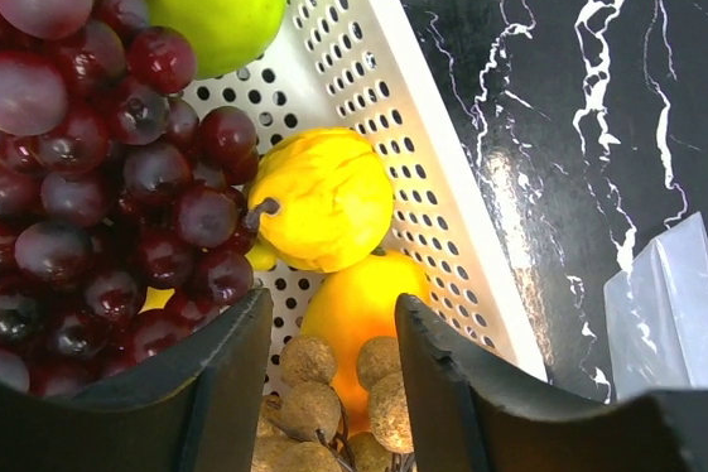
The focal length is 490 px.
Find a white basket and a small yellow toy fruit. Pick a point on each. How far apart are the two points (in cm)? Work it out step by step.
White basket: at (345, 63), depth ≈ 20.3 cm
Small yellow toy fruit: at (322, 196), depth ≈ 18.6 cm
Offset across the image ≈ 5.7 cm
Depth offset = 20.3 − 18.6 = 1.7 cm
Distance = √(offset across the image² + depth offset²) = √(5.7² + 1.7²) = 5.9 cm
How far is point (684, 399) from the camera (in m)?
0.034
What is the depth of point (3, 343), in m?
0.137
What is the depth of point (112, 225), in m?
0.157
